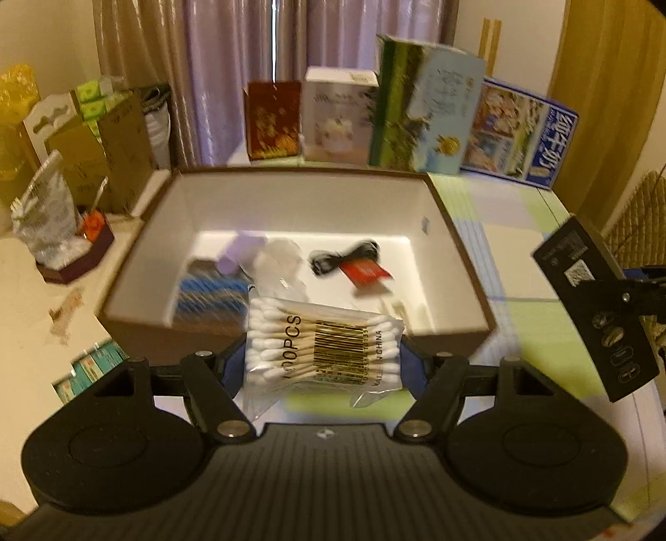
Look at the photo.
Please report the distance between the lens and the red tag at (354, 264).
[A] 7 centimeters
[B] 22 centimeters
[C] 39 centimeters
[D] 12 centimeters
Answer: [C] 39 centimeters
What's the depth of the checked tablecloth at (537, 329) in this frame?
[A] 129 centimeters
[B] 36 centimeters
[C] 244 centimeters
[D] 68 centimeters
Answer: [B] 36 centimeters
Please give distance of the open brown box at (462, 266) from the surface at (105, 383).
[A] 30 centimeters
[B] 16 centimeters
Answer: [A] 30 centimeters
